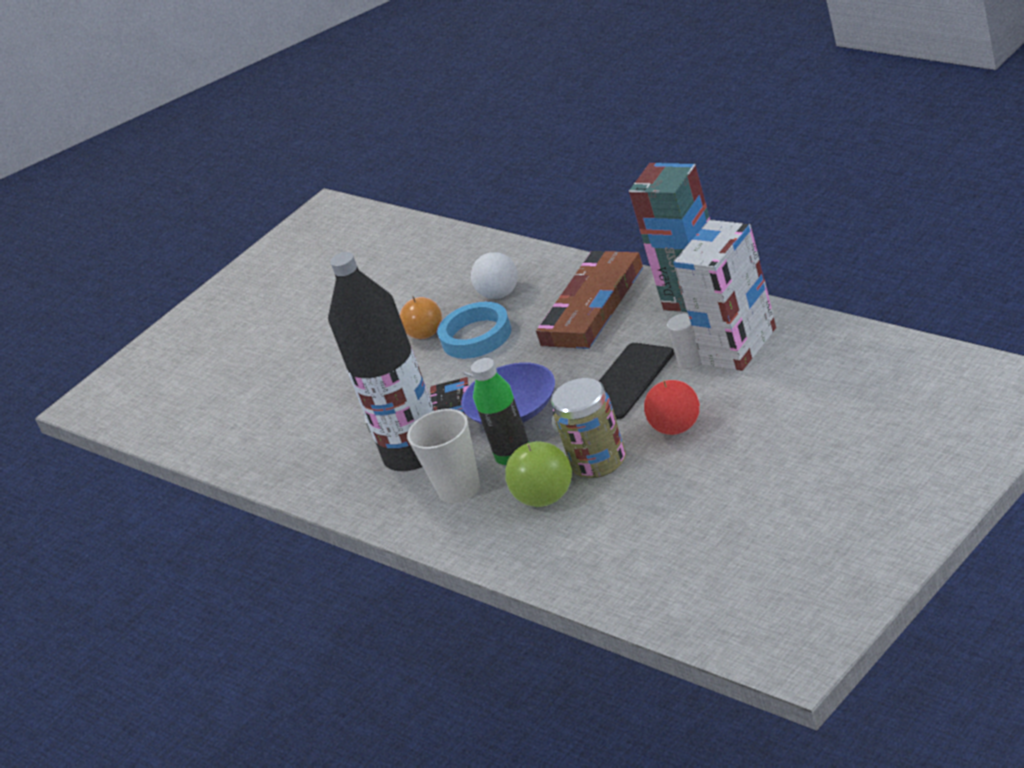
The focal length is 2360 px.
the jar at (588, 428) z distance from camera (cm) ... 292
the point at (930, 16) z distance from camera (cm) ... 479
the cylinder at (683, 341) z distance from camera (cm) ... 308
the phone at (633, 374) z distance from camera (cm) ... 312
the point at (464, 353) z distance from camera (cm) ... 327
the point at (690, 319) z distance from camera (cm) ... 306
